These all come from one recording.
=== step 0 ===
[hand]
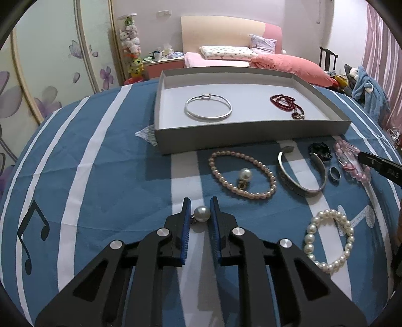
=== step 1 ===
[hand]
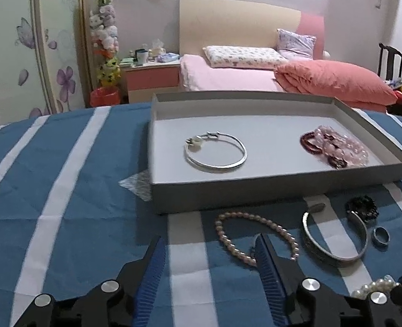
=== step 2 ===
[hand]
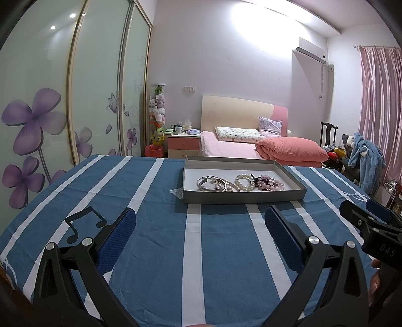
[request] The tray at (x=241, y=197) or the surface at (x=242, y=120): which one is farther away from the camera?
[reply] the surface at (x=242, y=120)
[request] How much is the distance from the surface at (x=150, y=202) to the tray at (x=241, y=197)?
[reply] around 7.8 in
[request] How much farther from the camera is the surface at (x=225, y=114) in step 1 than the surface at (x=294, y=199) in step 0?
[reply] 8.8 in
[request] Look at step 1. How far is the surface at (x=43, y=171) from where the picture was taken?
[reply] around 9.4 in
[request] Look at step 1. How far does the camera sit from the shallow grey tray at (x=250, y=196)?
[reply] around 7.7 in
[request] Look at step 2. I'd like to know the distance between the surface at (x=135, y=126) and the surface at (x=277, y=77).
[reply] around 93.3 in
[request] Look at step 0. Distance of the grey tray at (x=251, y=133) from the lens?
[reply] around 6.2 in
